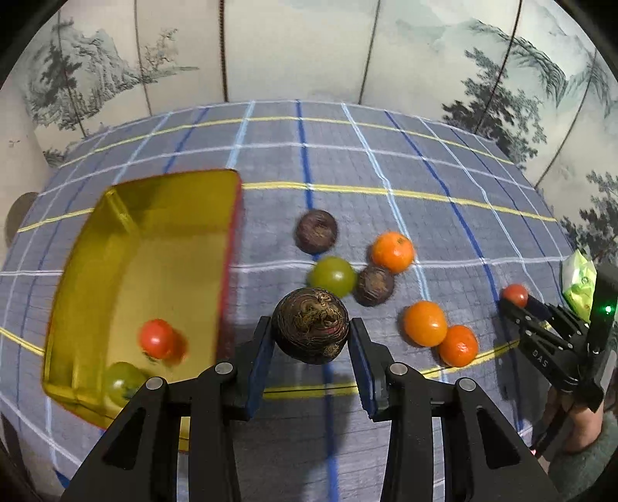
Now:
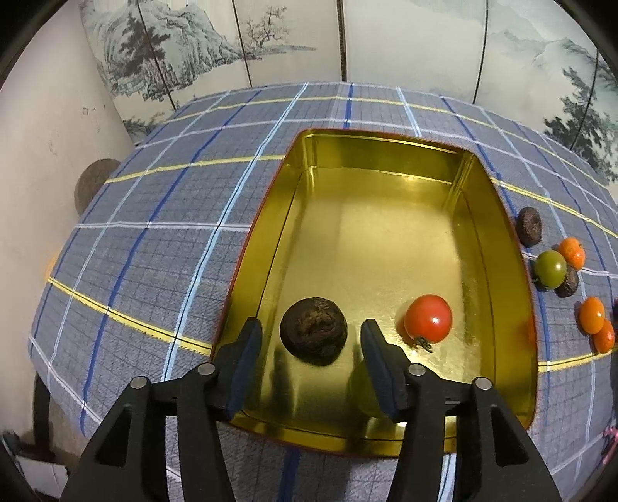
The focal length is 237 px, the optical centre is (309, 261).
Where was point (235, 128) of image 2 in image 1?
[98, 174]
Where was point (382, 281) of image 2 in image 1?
[143, 308]
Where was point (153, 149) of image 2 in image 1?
[47, 198]
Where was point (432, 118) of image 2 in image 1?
[265, 129]
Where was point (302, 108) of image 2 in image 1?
[149, 145]
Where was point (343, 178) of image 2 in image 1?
[142, 219]
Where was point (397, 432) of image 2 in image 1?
hidden
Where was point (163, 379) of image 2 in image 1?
hidden
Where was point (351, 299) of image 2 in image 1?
[123, 323]
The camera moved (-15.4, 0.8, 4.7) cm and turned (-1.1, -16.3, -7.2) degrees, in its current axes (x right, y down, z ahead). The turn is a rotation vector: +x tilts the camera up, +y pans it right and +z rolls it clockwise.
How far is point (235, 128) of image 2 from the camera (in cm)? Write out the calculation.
Match in image 1: (98, 174)
Lens distortion: too large to triangulate
Depth ≈ 32.9 cm
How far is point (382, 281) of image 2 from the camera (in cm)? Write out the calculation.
Match in image 1: (143, 308)
Lens distortion: too large to triangulate
Depth ≈ 16.5 cm
